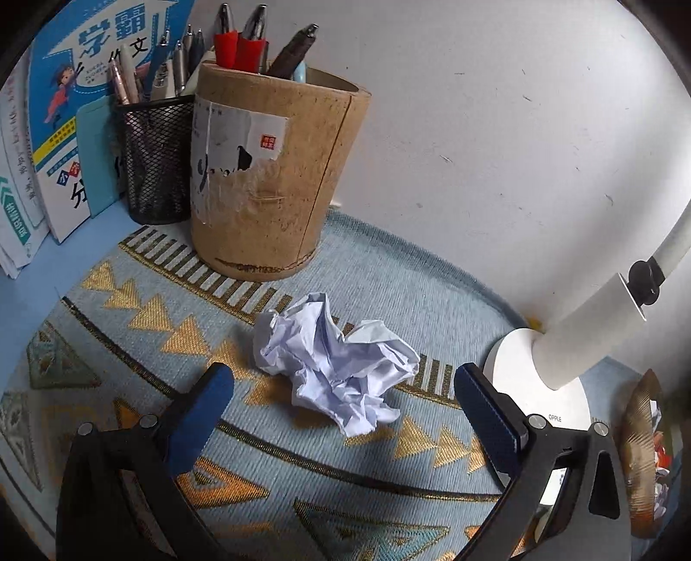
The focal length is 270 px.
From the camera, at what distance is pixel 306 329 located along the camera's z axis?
11.0 centimetres

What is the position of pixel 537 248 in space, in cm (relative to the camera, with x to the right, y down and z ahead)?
(15.8, -3.2, 17.2)

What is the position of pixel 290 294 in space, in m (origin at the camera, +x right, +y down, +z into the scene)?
(-0.032, 0.004, 0.162)

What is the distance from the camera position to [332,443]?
11.3 centimetres

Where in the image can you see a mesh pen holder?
(151, 159)

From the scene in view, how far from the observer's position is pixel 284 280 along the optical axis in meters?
0.168

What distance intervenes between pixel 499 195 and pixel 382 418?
0.166m

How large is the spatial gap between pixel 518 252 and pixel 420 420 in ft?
0.498

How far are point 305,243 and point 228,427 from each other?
11.1 cm

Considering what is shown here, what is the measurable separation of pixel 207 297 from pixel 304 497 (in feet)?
0.393

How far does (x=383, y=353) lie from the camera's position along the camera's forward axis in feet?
0.341

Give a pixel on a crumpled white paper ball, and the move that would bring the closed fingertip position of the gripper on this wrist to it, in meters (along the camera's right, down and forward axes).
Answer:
(337, 367), offset (-0.002, -0.002, -0.025)

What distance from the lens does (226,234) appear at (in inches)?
5.18

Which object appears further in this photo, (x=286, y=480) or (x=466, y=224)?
(x=466, y=224)

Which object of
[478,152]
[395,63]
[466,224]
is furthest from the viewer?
[466,224]

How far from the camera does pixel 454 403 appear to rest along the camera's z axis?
14.5 centimetres

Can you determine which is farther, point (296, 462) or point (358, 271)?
point (358, 271)

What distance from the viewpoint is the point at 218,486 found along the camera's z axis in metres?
0.083

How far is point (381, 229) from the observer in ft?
0.686

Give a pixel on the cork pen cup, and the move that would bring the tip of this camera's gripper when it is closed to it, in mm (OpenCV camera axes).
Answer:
[268, 181], offset (-33, -82, -22)
